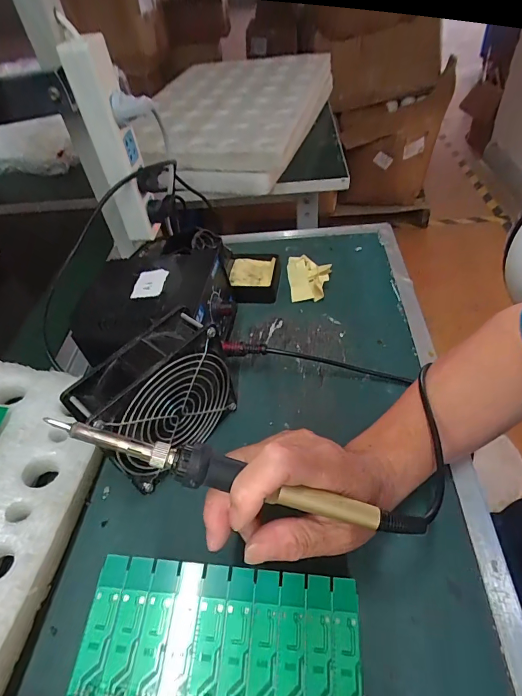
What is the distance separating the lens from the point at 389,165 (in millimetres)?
1678

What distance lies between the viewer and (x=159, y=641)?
0.650ft

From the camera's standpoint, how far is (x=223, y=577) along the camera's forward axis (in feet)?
0.70

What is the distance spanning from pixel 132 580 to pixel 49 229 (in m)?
0.68

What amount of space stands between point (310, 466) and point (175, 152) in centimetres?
65.5

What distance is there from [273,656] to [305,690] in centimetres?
2.0

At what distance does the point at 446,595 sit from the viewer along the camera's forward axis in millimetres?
271

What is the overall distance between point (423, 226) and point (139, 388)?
188.7 cm

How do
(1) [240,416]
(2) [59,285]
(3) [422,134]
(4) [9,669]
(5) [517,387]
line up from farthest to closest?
(3) [422,134] > (2) [59,285] > (1) [240,416] > (5) [517,387] > (4) [9,669]

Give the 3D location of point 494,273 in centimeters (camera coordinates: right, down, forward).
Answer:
(97.9, -31.2, 164.5)

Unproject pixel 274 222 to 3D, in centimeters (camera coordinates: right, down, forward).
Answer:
(2.9, -26.7, 83.0)

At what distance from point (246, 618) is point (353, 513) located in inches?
3.06

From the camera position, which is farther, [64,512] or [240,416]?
[240,416]

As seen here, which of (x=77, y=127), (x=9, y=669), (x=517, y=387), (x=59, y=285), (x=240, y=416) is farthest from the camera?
(x=59, y=285)

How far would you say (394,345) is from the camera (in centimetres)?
42.3

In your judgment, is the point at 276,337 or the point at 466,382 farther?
the point at 276,337

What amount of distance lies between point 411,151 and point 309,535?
1889 mm

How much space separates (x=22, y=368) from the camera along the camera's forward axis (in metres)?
0.38

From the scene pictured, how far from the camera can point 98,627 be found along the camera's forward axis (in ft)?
0.65

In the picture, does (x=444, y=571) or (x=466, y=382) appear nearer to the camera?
(x=444, y=571)

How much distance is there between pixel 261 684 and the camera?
190mm

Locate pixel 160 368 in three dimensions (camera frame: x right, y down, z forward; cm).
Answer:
(-7.2, 1.5, 28.1)

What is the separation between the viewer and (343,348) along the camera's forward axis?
431 millimetres
